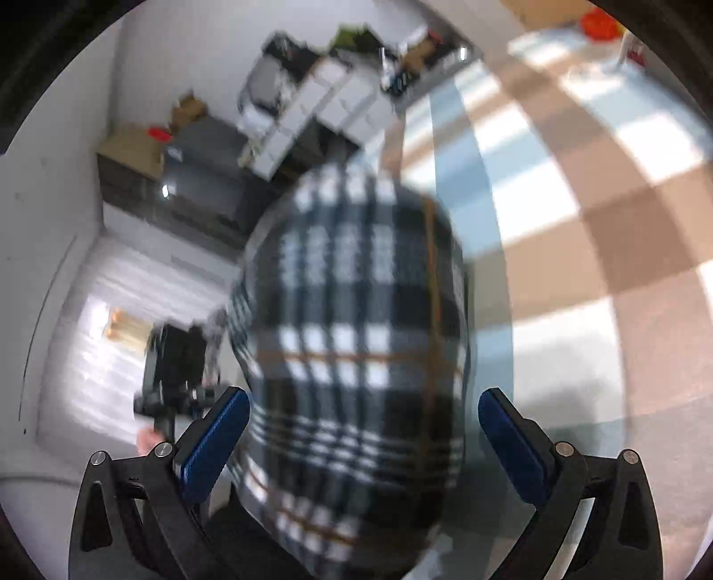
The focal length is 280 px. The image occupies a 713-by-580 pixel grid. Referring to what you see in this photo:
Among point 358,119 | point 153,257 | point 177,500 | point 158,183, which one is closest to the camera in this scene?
point 177,500

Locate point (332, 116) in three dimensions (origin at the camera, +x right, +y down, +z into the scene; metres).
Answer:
(-0.180, -1.072, 1.241)

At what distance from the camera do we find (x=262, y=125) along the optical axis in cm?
130.4

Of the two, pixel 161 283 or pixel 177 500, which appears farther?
pixel 161 283

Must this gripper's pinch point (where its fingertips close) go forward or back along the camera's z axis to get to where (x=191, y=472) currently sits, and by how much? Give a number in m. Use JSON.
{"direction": "back", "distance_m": 0.070}

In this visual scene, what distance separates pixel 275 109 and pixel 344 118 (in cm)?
46.4

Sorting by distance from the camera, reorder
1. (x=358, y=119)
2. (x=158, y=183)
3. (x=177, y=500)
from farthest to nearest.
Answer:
(x=158, y=183) > (x=358, y=119) > (x=177, y=500)

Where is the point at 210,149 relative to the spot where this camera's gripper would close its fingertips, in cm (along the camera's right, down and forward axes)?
(-109.4, -117.4, 134.7)

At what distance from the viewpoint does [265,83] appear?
1.338 m

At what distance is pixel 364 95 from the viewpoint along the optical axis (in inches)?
43.85

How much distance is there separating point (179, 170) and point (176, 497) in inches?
86.59

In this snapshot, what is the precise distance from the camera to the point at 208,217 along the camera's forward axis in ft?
6.614

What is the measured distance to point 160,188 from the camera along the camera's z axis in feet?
5.503

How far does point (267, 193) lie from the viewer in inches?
68.39

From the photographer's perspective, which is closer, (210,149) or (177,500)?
(177,500)

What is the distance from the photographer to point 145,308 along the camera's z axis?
226.2 cm

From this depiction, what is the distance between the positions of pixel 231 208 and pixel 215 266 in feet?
3.222

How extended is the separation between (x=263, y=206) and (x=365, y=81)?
116.0 cm

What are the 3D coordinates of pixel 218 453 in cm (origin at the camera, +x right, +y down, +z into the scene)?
(-5.2, 5.0, 7.8)

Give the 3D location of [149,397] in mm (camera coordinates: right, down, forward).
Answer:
(-283, 114, 267)

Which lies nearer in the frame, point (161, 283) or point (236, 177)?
point (236, 177)

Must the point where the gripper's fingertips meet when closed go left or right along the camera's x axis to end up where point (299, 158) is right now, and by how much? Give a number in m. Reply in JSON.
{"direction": "left", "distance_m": 0.506}

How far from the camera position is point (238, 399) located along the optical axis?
0.329ft

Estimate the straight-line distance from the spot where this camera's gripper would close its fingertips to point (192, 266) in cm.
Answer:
315.0

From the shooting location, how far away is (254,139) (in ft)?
4.718

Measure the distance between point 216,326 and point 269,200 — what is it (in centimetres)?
96.3

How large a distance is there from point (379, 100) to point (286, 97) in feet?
1.857
